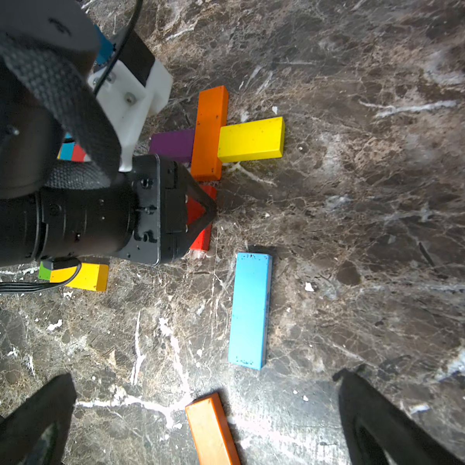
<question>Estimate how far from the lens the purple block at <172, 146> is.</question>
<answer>28.4 cm</answer>
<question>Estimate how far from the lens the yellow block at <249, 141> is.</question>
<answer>24.0 cm</answer>
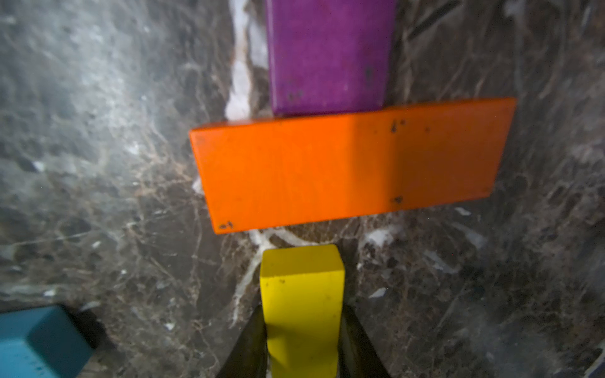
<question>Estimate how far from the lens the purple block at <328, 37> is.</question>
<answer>4.8 cm</answer>
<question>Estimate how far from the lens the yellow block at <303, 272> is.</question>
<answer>7.4 cm</answer>
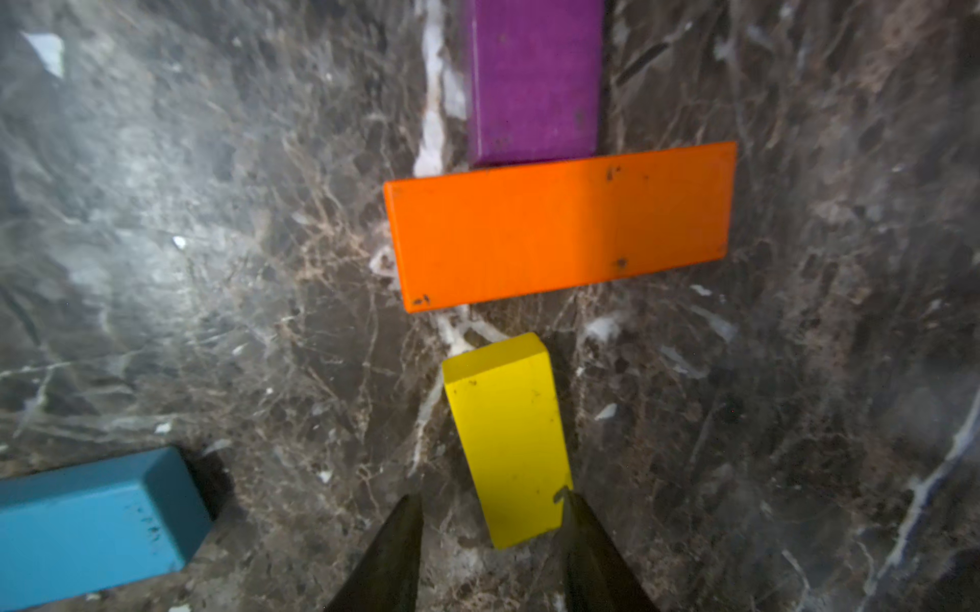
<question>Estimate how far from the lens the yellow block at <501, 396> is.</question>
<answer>9.5 cm</answer>
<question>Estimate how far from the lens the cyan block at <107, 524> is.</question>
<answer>8.6 cm</answer>
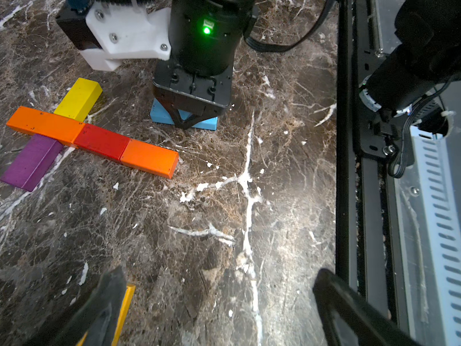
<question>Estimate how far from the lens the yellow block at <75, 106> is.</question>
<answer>24.8 cm</answer>
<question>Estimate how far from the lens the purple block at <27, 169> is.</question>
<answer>21.3 cm</answer>
